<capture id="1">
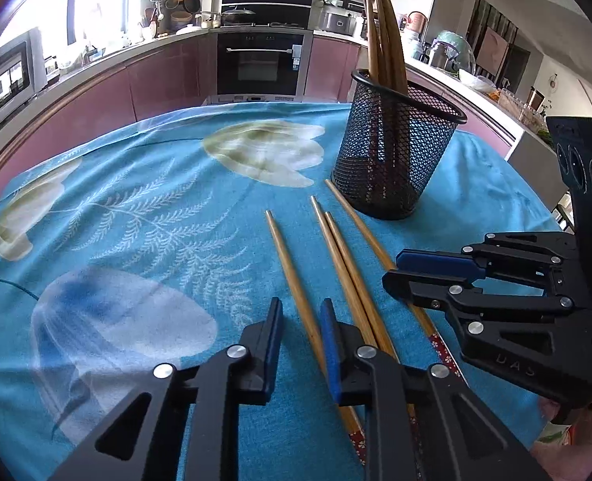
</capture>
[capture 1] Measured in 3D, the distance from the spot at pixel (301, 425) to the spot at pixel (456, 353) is 10.4 centimetres.
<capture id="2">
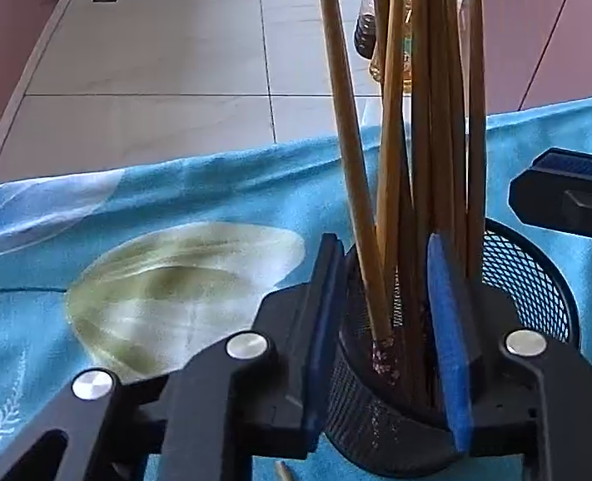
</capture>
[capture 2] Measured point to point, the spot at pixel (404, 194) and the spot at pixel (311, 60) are 155.8 centimetres apart.
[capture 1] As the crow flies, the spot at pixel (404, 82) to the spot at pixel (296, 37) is 211.3 centimetres.
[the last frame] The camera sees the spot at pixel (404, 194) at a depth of 17.5 centimetres.
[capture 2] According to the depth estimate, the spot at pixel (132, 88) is 145.3 centimetres from the camera.
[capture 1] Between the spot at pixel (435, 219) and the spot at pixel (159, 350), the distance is 22.7 centimetres.
